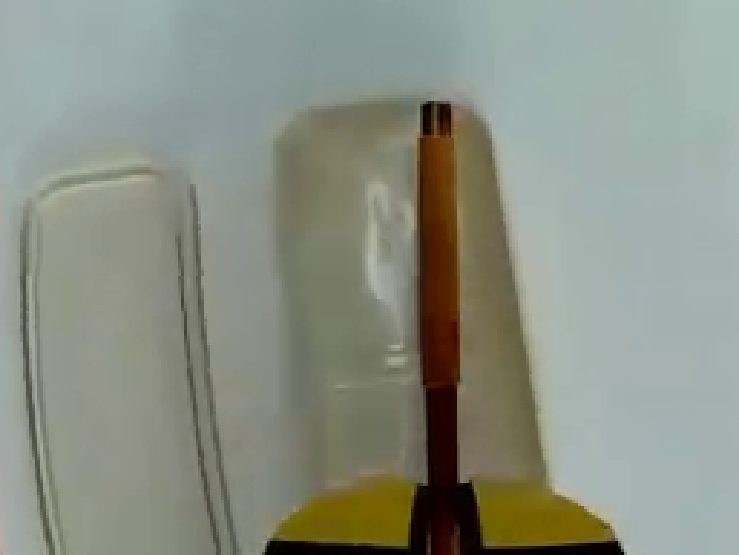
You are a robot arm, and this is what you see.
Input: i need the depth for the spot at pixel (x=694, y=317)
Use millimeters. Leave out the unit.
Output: 151
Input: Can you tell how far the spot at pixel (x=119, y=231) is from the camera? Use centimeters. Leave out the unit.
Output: 15.9
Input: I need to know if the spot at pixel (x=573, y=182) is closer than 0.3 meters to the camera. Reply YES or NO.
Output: YES
